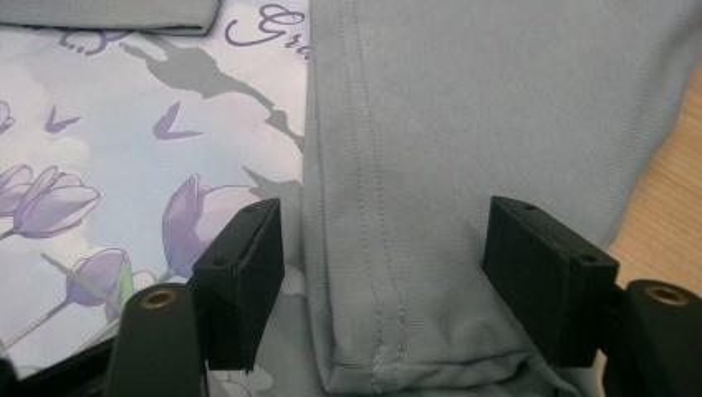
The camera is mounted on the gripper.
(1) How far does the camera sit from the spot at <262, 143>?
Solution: 4.8 inches
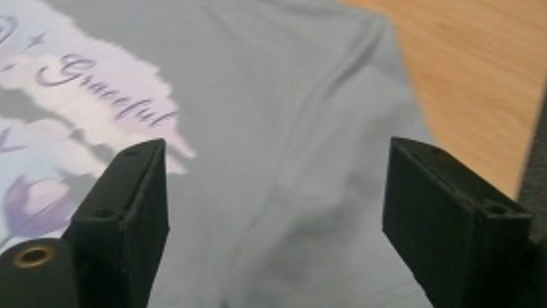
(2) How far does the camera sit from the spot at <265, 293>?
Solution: 8.0 inches
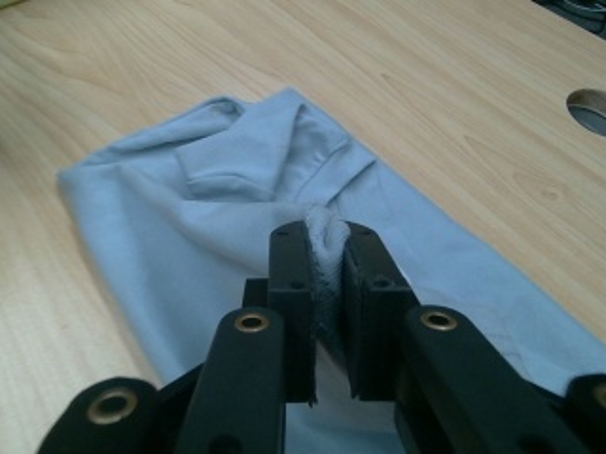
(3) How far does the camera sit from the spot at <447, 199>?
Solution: 9.8 inches
